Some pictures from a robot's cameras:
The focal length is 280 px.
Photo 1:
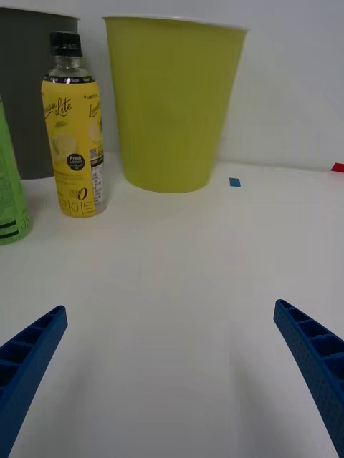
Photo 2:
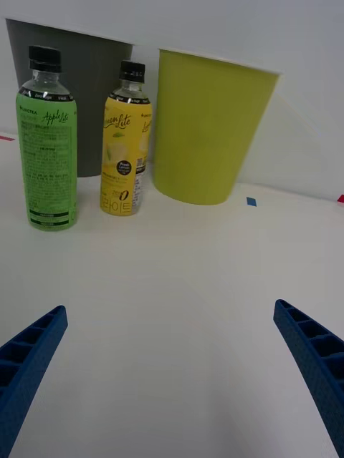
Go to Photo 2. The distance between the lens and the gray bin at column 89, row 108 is 461 mm.
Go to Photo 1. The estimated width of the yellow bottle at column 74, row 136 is 62 mm.
